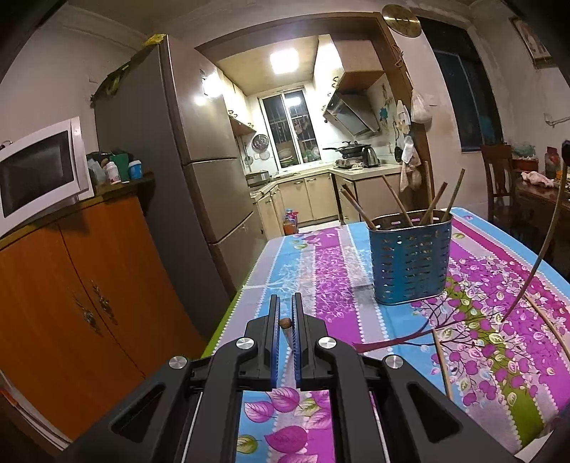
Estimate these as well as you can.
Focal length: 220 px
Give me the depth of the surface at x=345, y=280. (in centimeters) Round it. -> 46 cm
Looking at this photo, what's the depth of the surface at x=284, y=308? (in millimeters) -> 427 mm
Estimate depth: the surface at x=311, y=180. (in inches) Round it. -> 121 in
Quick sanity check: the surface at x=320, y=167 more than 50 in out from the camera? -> yes
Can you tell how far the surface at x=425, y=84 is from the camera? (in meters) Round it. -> 1.05 m
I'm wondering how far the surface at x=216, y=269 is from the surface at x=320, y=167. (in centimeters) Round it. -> 277 cm
